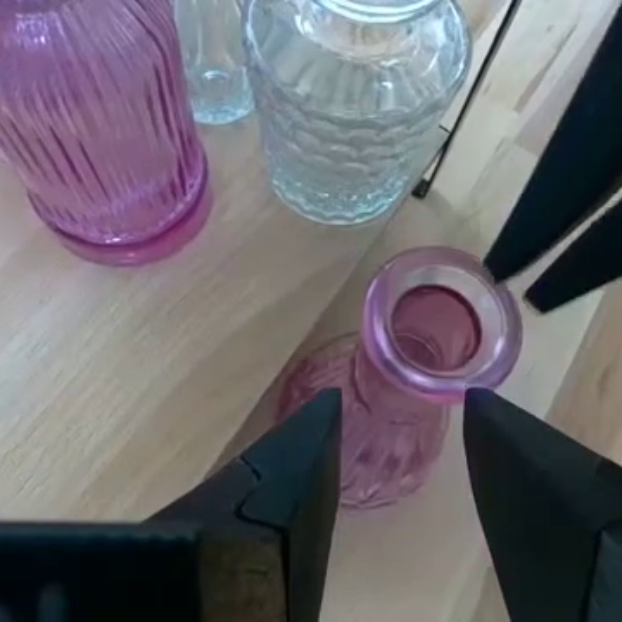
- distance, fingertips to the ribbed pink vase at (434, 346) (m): 0.02
